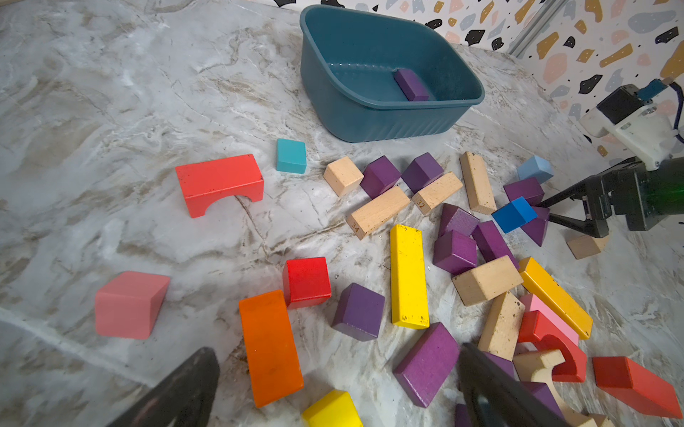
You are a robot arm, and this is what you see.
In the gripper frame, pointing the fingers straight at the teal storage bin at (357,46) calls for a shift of 27 mm right and 139 mm up.
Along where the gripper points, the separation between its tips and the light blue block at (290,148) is 178 mm.
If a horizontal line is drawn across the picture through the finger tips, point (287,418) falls below it.
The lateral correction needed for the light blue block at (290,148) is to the left.
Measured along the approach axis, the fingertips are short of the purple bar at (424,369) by 54 mm.
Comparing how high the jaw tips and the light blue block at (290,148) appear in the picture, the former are lower.
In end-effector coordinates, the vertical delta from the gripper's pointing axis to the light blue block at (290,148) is 38 mm up.
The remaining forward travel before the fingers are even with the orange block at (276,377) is 25 mm.
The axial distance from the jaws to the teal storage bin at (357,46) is 351 mm.
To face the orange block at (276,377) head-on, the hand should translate 37 mm left and 55 mm down.
